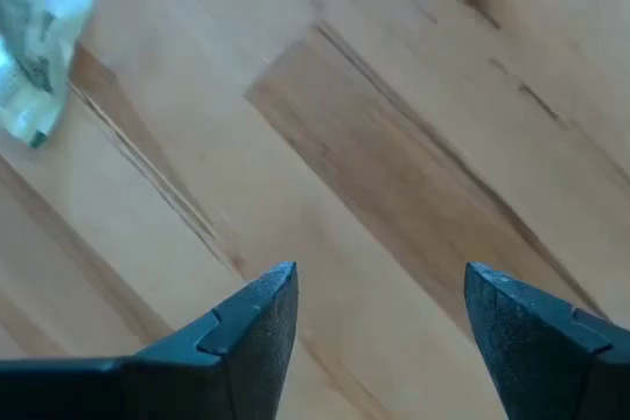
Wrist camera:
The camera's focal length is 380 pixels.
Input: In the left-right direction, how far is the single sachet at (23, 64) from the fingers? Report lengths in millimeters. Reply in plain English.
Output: Compared with the fingertips, the single sachet at (23, 64) sits off to the side by 130 mm left.
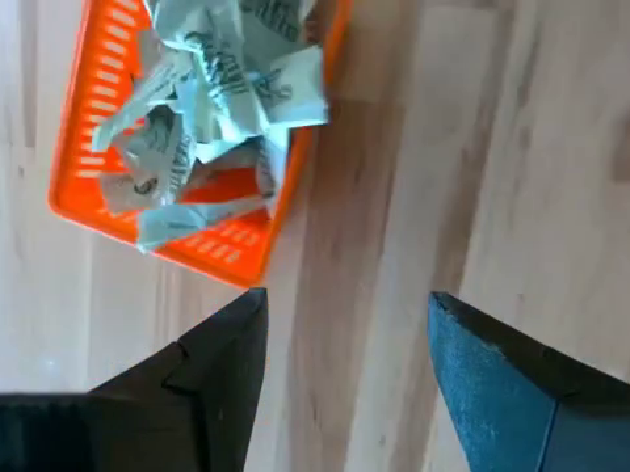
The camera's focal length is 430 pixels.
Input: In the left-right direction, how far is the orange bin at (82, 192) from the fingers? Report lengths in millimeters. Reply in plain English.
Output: Compared with the fingertips, the orange bin at (82, 192) sits off to the side by 128 mm left.
